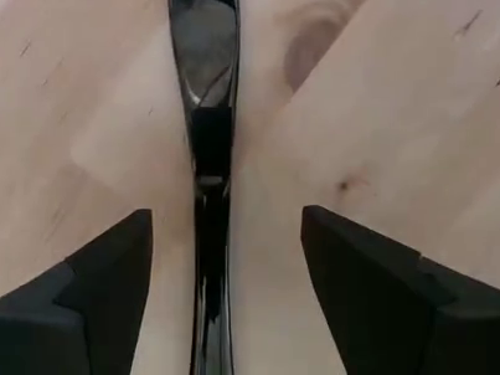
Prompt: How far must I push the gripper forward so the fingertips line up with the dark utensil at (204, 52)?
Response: 27 millimeters

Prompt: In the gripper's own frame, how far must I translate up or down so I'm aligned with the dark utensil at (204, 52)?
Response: 43 millimeters up

